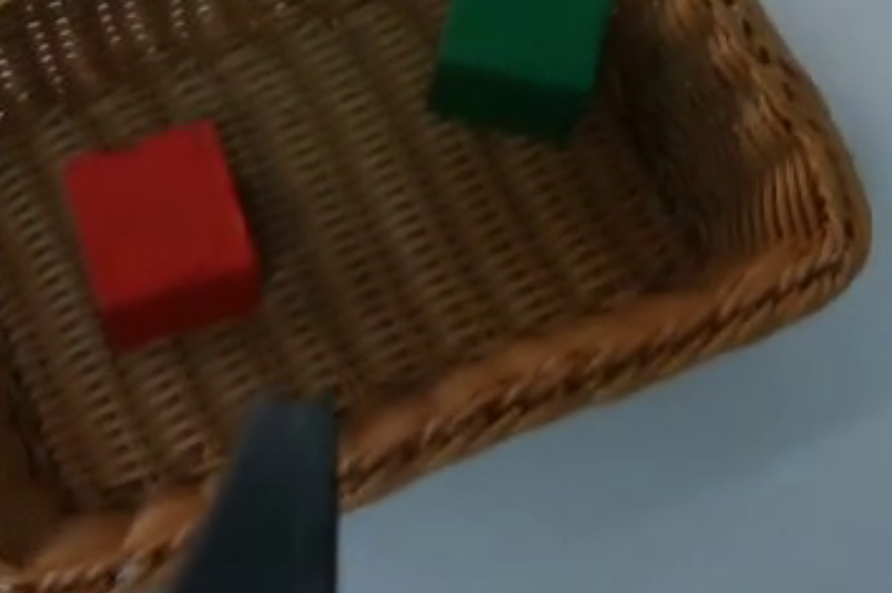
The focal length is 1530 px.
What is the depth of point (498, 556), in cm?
47.8
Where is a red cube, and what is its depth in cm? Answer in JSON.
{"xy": [167, 252], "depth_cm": 45.3}
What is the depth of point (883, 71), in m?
0.542
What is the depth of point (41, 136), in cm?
52.4
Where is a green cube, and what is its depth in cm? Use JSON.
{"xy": [531, 8], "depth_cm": 48.4}
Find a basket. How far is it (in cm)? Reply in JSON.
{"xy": [476, 285], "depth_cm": 50.3}
